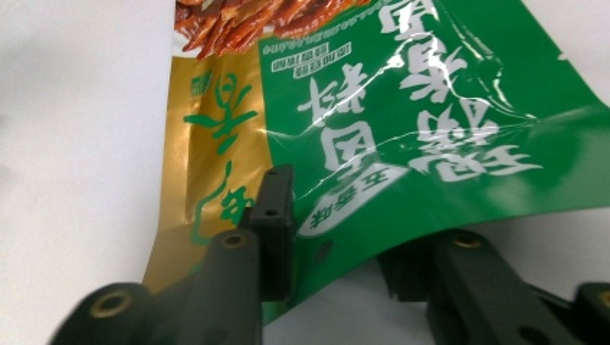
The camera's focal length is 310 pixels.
Range to the green snack packet at (432, 108), in cm?
Answer:
9.9 cm from the camera.
Any idea how far the spot at pixel (282, 266) is from the green snack packet at (432, 108), in cm?
Answer:
I get 6.7 cm.
Compute the depth of the spot at pixel (282, 266) in camera coordinates. (Unit: cm)
Answer:
It's roughly 7.8 cm from the lens.
Roughly how far is the spot at pixel (68, 118) from the spot at pixel (22, 55) in the actual scene, in cm?
Answer:
Just about 10.9 cm.
between the spot at pixel (225, 276) and the spot at pixel (600, 237) which is further from camera
Answer:
The spot at pixel (600, 237) is farther.
